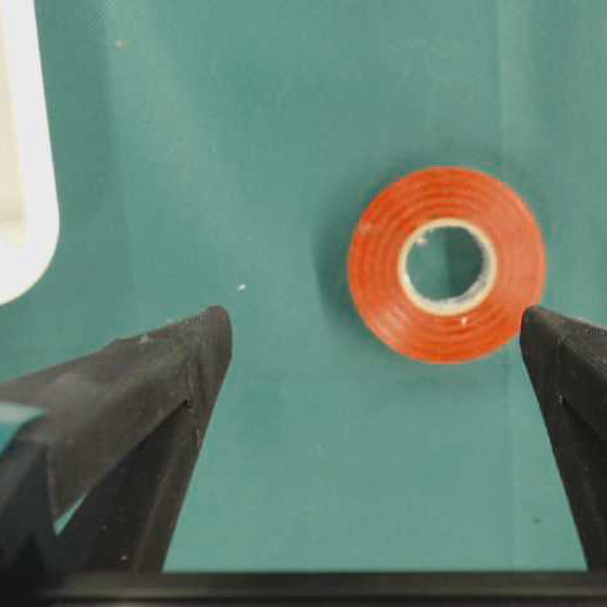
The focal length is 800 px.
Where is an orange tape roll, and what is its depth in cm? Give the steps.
Pixel: (453, 329)
Endpoints: (348, 264), (545, 264)
Size in pixels = 545 − 348 = 197 px
Real size ≈ 7.4 cm
Distance = focal length × real size ÷ size in pixels = 800 × 7.4 ÷ 197 = 30.1 cm
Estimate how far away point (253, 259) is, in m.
0.32
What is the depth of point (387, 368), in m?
0.33
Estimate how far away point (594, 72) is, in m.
0.31
